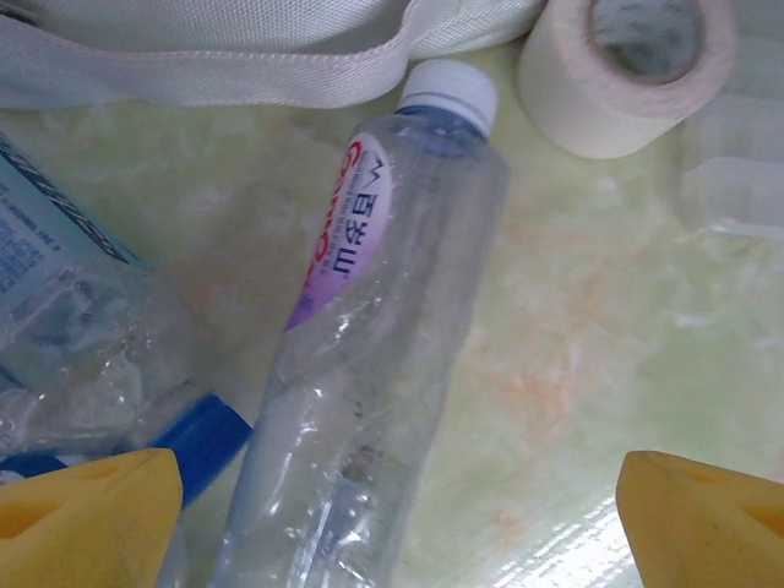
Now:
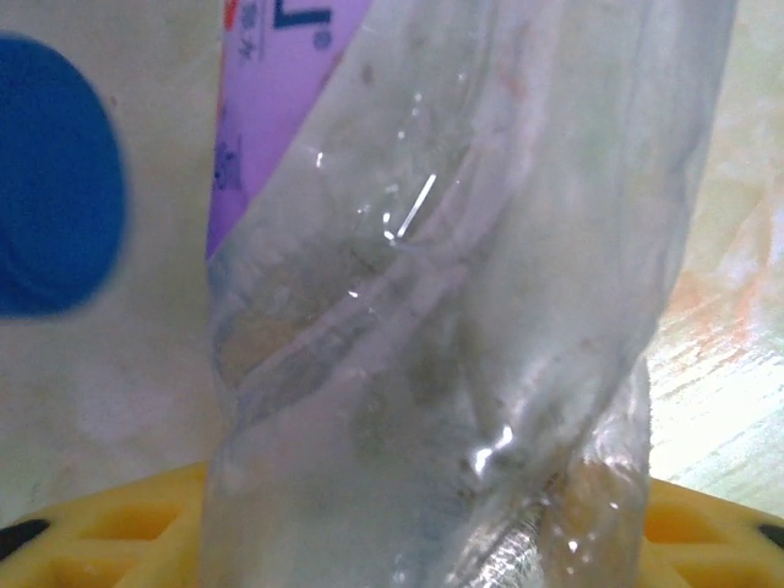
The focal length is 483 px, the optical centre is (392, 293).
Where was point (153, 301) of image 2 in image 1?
[256, 383]
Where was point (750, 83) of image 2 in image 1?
[551, 286]
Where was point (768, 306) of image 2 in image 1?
[571, 393]
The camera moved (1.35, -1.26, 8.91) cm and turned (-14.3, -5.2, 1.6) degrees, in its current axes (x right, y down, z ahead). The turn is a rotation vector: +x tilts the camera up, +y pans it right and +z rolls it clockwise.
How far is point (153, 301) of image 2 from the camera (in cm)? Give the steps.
Match in image 1: (256, 383)
Lens distortion: small
Without the rotation = (256, 383) rotated by (14.3, 5.2, -1.6) degrees = (305, 264)
Shift in x = 305 − 153 = 152 px
Pixels from centre = 305 − 392 = -87 px
Depth = (focal length × move right − pixels from centre × move ahead) / shift = (483 × 1.35 − (-87) × 8.91) / 152 = (652.05 − (-775.17)) / 152 = 1427.22 / 152 = 9.4 cm
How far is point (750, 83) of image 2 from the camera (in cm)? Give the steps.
Match in image 1: (551, 286)
Lens distortion: small
Without the rotation = (551, 286) rotated by (14.3, 5.2, -1.6) degrees = (607, 154)
Shift in x = 607 − 750 = -143 px
Pixels from centre = 607 − 392 = 215 px
Depth = (focal length × move right − pixels from centre × move ahead) / shift = (483 × 1.35 − 215 × 8.91) / (-143) = (652.05 − 1915.65) / (-143) = -1263.6 / (-143) = 8.8 cm
